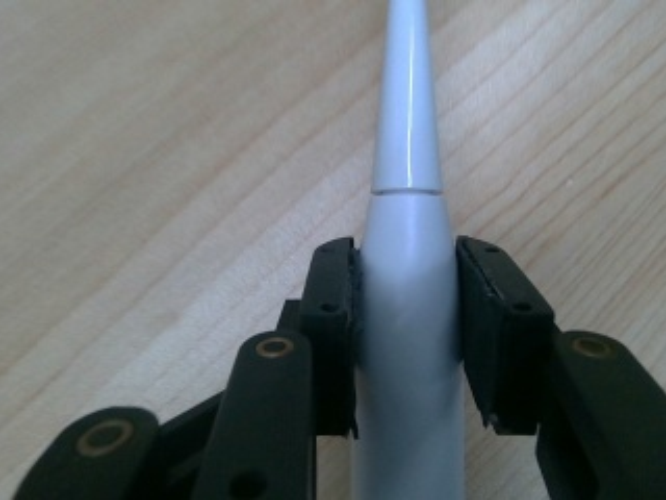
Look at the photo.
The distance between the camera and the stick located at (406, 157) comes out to 8.8 centimetres.
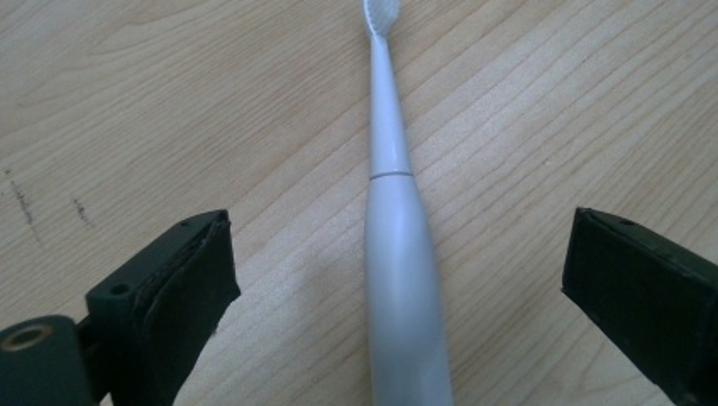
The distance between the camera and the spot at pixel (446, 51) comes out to 15.3 centimetres.
